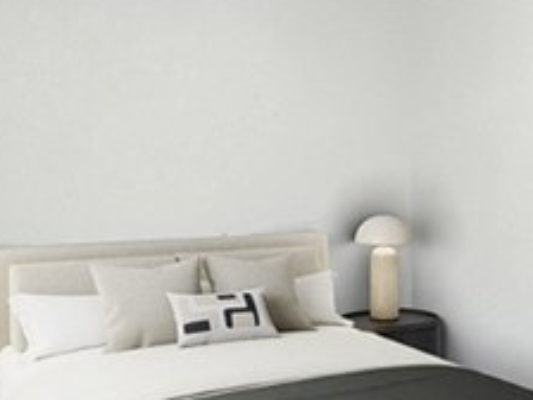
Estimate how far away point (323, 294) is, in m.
4.305
